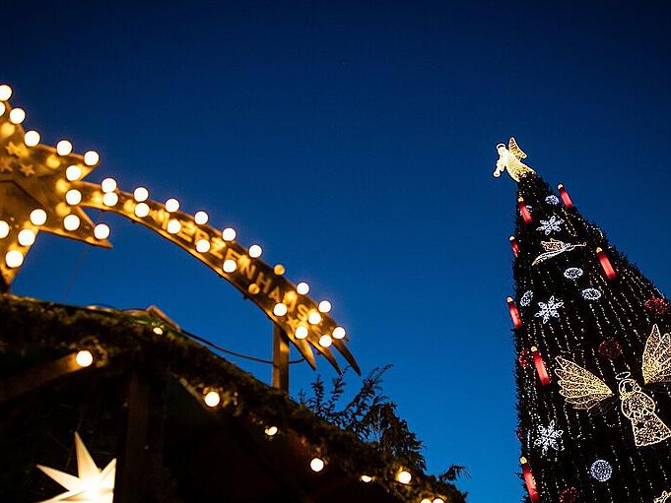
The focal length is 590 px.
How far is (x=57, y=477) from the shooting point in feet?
17.7

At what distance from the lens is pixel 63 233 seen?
651 centimetres

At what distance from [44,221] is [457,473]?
13965mm

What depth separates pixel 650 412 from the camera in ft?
75.8

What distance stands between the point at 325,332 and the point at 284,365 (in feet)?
3.37

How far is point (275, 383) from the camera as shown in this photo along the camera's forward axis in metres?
7.08

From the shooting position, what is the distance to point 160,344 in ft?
15.3

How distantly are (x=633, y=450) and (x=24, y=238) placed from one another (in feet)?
77.1

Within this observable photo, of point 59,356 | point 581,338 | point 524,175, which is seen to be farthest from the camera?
point 524,175

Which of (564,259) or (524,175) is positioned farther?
(524,175)

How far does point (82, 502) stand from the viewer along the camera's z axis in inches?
211

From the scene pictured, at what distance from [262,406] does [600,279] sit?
27.0m

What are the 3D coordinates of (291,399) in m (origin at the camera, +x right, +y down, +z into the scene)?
(-0.40, 1.34, 5.38)

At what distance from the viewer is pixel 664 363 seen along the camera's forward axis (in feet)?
77.3

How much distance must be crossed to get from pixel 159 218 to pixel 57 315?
3.54 m

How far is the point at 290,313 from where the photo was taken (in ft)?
25.8

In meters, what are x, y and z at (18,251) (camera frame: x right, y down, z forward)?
(-3.10, 0.00, 5.73)

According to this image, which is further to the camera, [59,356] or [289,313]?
[289,313]

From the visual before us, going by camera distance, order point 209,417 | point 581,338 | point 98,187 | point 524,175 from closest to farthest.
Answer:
point 209,417
point 98,187
point 581,338
point 524,175

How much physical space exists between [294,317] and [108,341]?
3.58m

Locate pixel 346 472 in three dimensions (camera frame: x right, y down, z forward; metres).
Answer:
(0.11, 2.19, 5.87)

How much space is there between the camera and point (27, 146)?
640 centimetres

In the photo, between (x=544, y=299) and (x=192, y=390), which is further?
(x=544, y=299)
